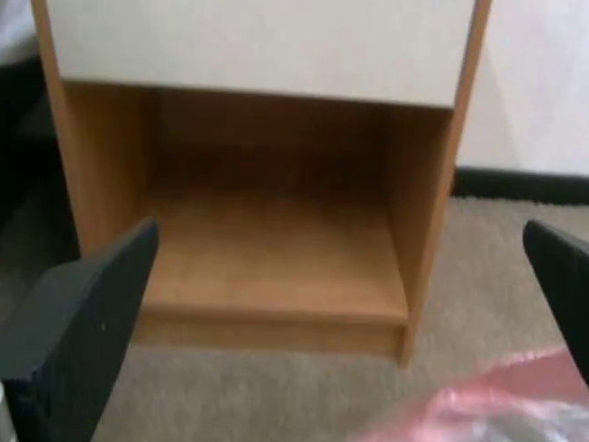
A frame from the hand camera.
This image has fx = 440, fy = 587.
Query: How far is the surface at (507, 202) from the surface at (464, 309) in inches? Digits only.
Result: 10
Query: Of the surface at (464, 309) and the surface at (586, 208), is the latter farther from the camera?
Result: Yes
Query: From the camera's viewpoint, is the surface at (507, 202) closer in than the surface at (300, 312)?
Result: No
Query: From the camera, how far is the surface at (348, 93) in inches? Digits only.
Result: 16
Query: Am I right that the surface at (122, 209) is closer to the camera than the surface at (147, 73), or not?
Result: No
